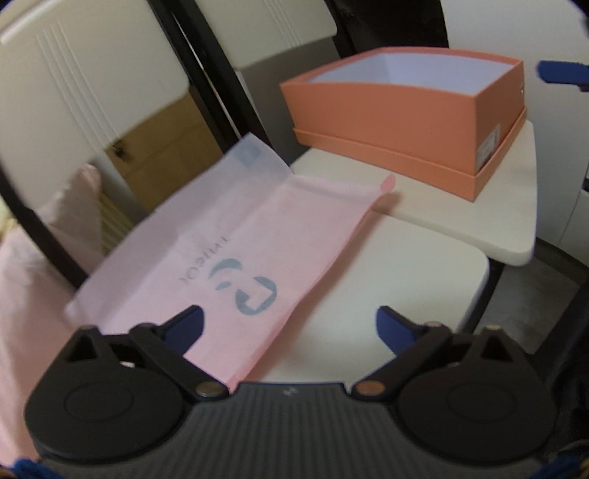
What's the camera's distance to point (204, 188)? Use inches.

Around 13.3 inches

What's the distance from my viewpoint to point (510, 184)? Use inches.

Around 8.5 inches

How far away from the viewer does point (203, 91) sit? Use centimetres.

Around 31.5 centimetres

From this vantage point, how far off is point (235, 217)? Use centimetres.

Around 30.6 centimetres

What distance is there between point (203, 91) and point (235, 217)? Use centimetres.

Around 18.8 centimetres

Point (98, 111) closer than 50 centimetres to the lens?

Yes

